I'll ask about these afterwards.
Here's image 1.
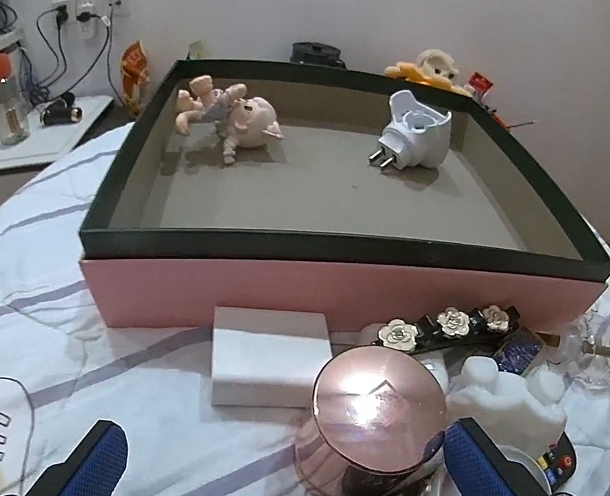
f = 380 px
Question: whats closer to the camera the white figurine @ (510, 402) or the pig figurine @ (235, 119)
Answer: Should be the white figurine.

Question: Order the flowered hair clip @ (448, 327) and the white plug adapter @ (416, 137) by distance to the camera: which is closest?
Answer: That's the flowered hair clip.

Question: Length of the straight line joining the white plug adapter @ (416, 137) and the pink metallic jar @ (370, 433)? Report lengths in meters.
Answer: I'd say 0.234 meters.

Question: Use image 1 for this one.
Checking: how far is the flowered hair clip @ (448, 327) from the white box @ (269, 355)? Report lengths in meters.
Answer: Roughly 0.078 meters.

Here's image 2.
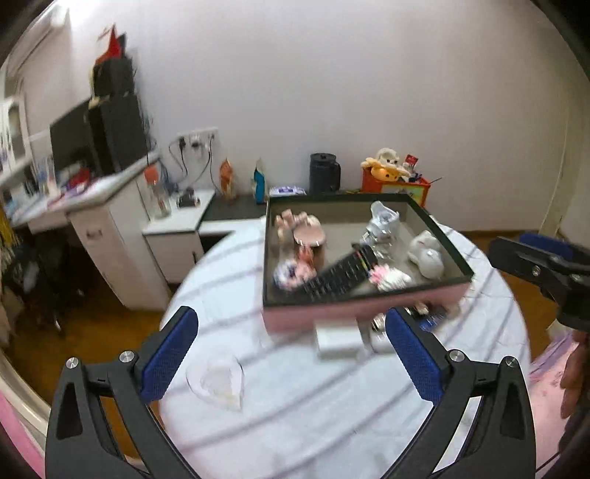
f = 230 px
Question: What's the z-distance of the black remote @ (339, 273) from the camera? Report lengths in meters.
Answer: About 0.288 meters.

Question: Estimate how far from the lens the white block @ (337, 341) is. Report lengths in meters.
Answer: I'd say 0.220 meters.

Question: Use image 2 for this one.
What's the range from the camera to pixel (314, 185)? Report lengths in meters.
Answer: 1.120 meters or so.

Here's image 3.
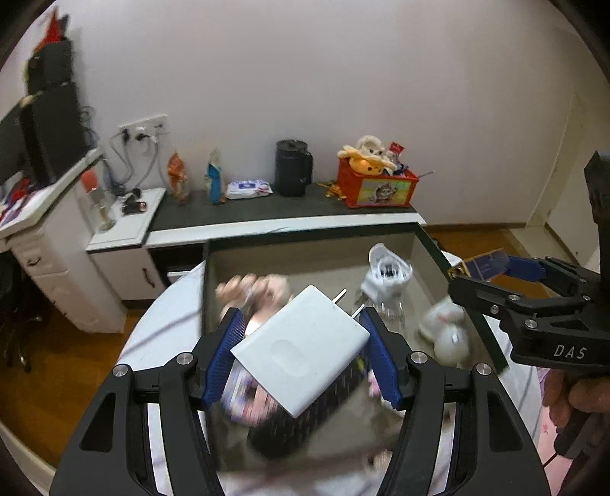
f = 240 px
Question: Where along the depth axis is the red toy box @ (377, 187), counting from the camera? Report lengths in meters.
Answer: 0.926 meters, roughly.

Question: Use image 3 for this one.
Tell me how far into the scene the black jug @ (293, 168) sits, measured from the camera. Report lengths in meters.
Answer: The camera is 0.899 meters from the black jug @ (293, 168).

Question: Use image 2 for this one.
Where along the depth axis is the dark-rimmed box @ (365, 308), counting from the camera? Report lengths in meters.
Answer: It's roughly 0.234 meters from the lens.

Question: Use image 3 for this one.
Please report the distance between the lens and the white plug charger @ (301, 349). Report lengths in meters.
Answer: Somewhere near 0.091 meters.

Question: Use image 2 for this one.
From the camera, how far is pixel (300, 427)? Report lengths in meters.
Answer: Its depth is about 0.161 meters.

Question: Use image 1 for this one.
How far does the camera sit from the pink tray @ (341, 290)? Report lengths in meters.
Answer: I'd say 0.162 meters.

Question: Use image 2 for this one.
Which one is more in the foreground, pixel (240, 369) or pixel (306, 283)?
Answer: Pixel (240, 369) is closest.

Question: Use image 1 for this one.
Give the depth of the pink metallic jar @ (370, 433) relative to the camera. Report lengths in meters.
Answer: The camera is 0.101 meters from the pink metallic jar @ (370, 433).

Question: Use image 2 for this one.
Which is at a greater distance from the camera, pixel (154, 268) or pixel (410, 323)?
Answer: Pixel (154, 268).

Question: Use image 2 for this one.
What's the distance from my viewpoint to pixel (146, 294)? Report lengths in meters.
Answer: Depth: 0.993 meters.

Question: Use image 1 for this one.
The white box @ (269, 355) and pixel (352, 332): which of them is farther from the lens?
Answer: Pixel (352, 332) is the more distant one.

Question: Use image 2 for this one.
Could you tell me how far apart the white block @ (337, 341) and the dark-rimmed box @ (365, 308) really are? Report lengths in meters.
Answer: It's about 0.048 meters.

